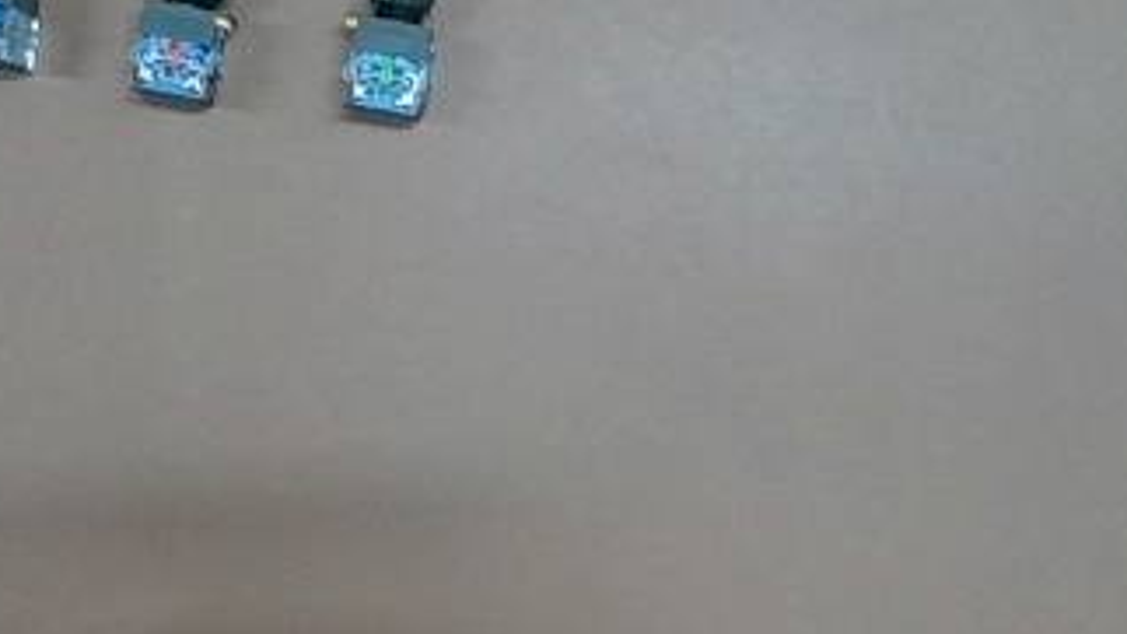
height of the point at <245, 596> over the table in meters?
Approx. 0.000 meters.
